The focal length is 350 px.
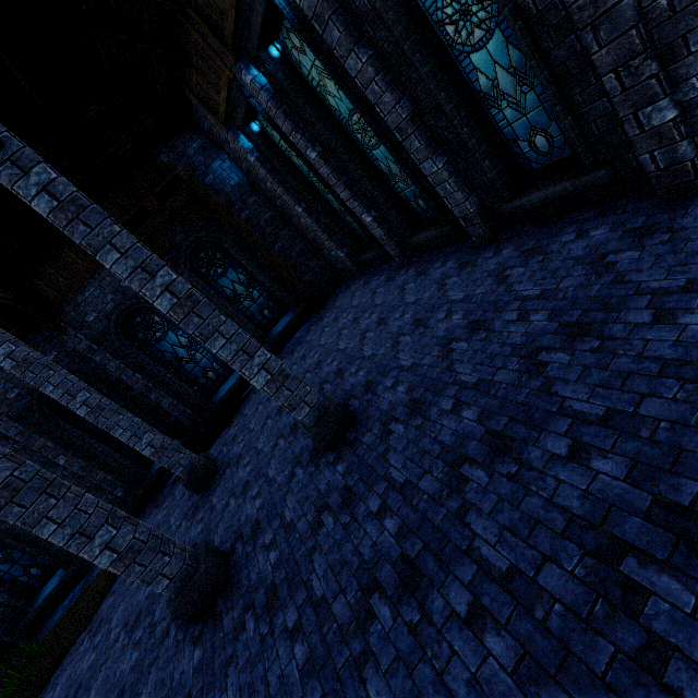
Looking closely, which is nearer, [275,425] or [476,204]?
[476,204]

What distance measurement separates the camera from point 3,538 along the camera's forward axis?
33.3 feet

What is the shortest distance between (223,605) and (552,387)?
204 inches

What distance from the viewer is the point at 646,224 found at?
4.04 meters

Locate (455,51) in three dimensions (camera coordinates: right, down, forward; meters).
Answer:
(1.47, -4.10, 4.82)

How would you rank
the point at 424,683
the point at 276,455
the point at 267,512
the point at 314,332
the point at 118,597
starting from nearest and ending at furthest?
the point at 424,683, the point at 267,512, the point at 276,455, the point at 118,597, the point at 314,332

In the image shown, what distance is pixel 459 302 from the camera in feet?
19.4

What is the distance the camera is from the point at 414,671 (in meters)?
2.63

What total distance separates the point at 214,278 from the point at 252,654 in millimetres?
10840

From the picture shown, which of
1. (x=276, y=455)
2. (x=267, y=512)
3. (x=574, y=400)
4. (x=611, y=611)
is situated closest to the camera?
(x=611, y=611)

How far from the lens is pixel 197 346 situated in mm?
12242

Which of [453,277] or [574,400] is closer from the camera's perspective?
[574,400]

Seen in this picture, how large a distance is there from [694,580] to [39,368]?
10.0 m

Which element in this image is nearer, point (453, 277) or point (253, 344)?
point (253, 344)

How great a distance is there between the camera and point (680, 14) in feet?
9.76

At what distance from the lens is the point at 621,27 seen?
3.22m

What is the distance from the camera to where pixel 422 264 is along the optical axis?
27.7 ft

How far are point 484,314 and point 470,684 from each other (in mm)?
4103

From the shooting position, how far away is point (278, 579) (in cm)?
444

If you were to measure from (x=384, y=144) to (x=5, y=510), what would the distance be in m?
7.87

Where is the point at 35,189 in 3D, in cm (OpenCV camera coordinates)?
(-357, -182, 397)

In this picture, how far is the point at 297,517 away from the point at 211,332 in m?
2.93

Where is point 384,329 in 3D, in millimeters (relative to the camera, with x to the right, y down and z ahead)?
(753, -405, 7414)
